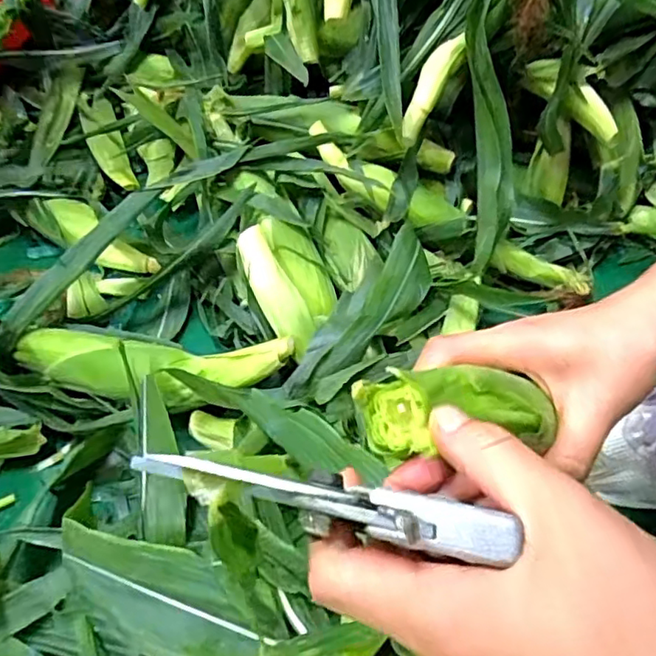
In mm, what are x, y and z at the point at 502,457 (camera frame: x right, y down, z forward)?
(56, 40, 190)

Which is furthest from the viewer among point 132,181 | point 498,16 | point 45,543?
point 132,181

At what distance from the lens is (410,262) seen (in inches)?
22.03

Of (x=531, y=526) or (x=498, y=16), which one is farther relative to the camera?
(x=498, y=16)

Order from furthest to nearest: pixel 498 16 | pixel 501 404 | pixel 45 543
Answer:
pixel 498 16 > pixel 45 543 > pixel 501 404

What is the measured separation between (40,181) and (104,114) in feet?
0.532

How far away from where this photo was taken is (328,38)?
665mm

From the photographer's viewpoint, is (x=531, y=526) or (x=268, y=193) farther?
(x=268, y=193)

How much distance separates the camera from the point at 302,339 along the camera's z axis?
0.524m

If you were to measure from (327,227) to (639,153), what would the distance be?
337 mm

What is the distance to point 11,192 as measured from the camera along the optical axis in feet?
2.300

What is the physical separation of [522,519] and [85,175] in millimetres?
749

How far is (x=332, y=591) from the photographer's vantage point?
0.610 ft

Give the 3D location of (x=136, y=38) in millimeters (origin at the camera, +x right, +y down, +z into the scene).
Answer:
(-281, -425, 793)

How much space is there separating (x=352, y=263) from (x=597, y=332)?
0.312 m

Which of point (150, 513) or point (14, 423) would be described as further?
point (14, 423)

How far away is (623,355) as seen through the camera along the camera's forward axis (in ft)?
0.919

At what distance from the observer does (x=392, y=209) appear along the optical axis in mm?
591

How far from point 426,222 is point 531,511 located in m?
0.463

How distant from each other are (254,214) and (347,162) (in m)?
0.125

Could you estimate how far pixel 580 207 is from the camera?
622 millimetres

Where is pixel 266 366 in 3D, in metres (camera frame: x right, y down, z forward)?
(-0.055, 0.032, 0.518)

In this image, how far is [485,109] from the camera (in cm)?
51.8
